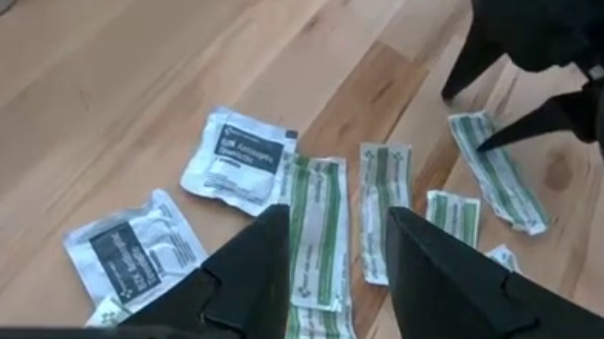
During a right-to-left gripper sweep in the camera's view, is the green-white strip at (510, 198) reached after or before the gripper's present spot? before
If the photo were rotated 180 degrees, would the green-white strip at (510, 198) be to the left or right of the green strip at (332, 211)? left
